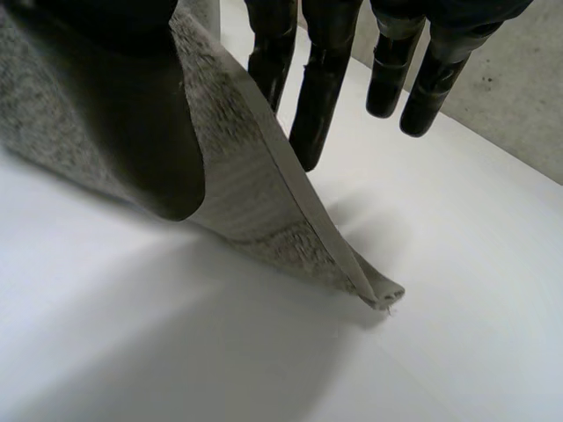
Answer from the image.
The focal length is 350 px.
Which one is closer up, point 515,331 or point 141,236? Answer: point 141,236
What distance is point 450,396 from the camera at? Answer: 0.229 m
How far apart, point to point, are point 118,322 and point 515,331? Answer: 0.299 m
